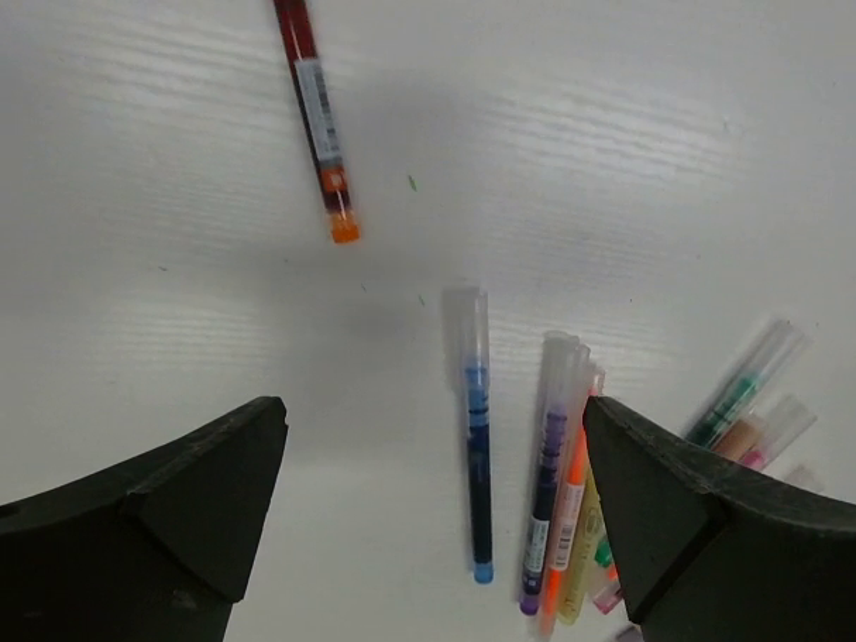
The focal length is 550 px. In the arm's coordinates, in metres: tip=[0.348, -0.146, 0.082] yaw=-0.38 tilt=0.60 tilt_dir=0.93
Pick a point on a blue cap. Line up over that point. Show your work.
Blue cap: pixel (484, 572)
Going straight down, the gripper lands at: (409, 333)
Error right in the picture ≈ 0.031 m
Error up in the picture ≈ -0.119 m
Picture right, in the arm's axes = (cos(yaw), sin(yaw)) = (cos(-0.38), sin(-0.38)) = (0.929, -0.371)
Picture up, in the arm's axes = (-sin(yaw), cos(yaw)) = (0.371, 0.929)
Move = error right × picture right + error up × picture up = 0.031 × (0.929, -0.371) + (-0.119) × (0.371, 0.929) = (-0.015, -0.122) m
New position = tip + move = (0.348, -0.146) + (-0.015, -0.122) = (0.333, -0.268) m
Distance to move = √((-0.015)² + (-0.122)²) = 0.123 m
Lined up before moving (within 0.02 m)? 0.123 ≥ 0.02, so no
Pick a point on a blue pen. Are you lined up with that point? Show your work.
Blue pen: pixel (474, 299)
Going straight down, the gripper lands at: (409, 333)
Error right in the picture ≈ 0.025 m
Error up in the picture ≈ 0.012 m
Picture right, in the arm's axes = (cos(yaw), sin(yaw)) = (cos(-0.38), sin(-0.38)) = (0.929, -0.371)
Picture up, in the arm's axes = (-sin(yaw), cos(yaw)) = (0.371, 0.929)
Move = error right × picture right + error up × picture up = 0.025 × (0.929, -0.371) + 0.012 × (0.371, 0.929) = (0.028, 0.002) m
New position = tip + move = (0.348, -0.146) + (0.028, 0.002) = (0.376, -0.144) m
Distance to move = √(0.028² + 0.002²) = 0.028 m
Lined up (within 0.02 m)? 0.028 ≥ 0.02, so no
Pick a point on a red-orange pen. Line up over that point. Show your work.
Red-orange pen: pixel (330, 148)
Going straight down, the gripper lands at: (409, 333)
Error right in the picture ≈ -0.024 m
Error up in the picture ≈ 0.067 m
Picture right, in the arm's axes = (cos(yaw), sin(yaw)) = (cos(-0.38), sin(-0.38)) = (0.929, -0.371)
Picture up, in the arm's axes = (-sin(yaw), cos(yaw)) = (0.371, 0.929)
Move = error right × picture right + error up × picture up = -0.024 × (0.929, -0.371) + 0.067 × (0.371, 0.929) = (0.003, 0.071) m
New position = tip + move = (0.348, -0.146) + (0.003, 0.071) = (0.351, -0.075) m
Distance to move = √(0.003² + 0.071²) = 0.071 m
Lined up before moving (within 0.02 m)? 0.071 ≥ 0.02, so no
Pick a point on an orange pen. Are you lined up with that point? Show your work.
Orange pen: pixel (571, 497)
Going straight down, the gripper lands at: (409, 333)
Error right in the picture ≈ 0.070 m
Error up in the picture ≈ -0.082 m
Picture right, in the arm's axes = (cos(yaw), sin(yaw)) = (cos(-0.38), sin(-0.38)) = (0.929, -0.371)
Picture up, in the arm's axes = (-sin(yaw), cos(yaw)) = (0.371, 0.929)
Move = error right × picture right + error up × picture up = 0.070 × (0.929, -0.371) + (-0.082) × (0.371, 0.929) = (0.035, -0.102) m
New position = tip + move = (0.348, -0.146) + (0.035, -0.102) = (0.383, -0.248) m
Distance to move = √(0.035² + (-0.102)²) = 0.108 m
Lined up (within 0.02 m)? 0.108 ≥ 0.02, so no
